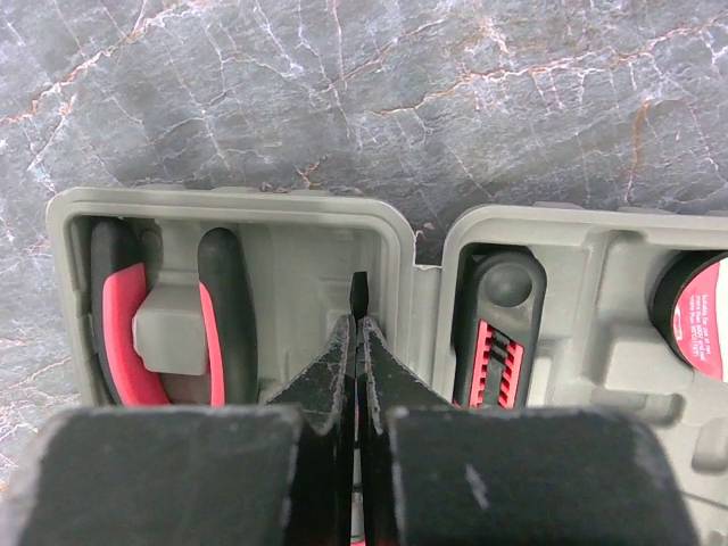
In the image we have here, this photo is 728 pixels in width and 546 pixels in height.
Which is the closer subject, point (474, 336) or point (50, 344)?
point (474, 336)

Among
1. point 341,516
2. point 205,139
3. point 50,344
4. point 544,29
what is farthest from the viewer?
point 50,344

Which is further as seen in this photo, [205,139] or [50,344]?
[50,344]

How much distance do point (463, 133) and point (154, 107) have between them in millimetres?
107

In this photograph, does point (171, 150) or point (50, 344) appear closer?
point (171, 150)

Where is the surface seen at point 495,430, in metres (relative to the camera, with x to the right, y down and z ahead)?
(0.010, 0.012, 0.034)

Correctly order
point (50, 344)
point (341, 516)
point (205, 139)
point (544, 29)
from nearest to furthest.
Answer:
1. point (341, 516)
2. point (544, 29)
3. point (205, 139)
4. point (50, 344)

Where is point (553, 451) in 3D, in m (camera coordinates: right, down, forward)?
(0.014, 0.013, 0.033)

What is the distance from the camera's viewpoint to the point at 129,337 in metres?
0.16

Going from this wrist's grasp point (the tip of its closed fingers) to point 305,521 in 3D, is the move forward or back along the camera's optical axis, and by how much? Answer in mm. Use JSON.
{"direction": "back", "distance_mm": 108}

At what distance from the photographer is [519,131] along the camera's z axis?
14.3cm

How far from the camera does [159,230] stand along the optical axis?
0.518 feet

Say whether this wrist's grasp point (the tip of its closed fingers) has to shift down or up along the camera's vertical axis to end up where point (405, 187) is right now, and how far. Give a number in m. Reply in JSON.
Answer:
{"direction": "up", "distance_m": 0.048}

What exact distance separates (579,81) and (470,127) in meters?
0.04

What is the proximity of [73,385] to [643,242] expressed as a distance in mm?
230

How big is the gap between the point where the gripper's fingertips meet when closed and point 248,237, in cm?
4.9

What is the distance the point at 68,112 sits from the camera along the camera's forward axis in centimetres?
15.9

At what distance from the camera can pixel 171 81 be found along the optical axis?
15.1 centimetres

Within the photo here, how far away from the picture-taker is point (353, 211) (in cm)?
13.2

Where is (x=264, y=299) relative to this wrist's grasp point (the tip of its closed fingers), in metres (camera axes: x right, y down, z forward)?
(-0.034, -0.008, 0.014)

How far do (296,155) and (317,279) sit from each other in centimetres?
4.4

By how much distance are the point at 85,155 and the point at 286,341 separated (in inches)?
3.98

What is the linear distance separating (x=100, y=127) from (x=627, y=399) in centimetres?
21.4

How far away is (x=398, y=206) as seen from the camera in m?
0.15

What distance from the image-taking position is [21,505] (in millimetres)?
31

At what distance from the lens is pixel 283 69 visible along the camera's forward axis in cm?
14.6

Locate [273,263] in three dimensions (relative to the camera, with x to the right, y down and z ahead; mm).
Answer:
(-32, -4, 159)
